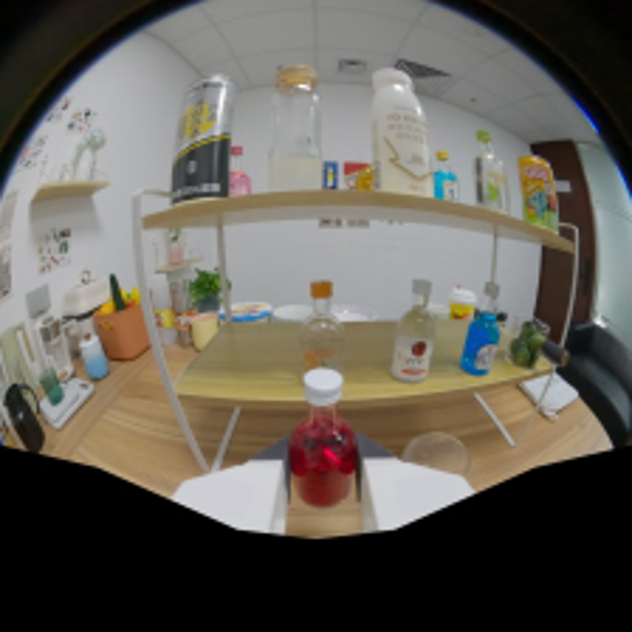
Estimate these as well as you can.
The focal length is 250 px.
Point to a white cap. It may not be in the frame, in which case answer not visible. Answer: (323, 387)
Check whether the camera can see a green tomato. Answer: no
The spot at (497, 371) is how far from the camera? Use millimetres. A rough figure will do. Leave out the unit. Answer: 225
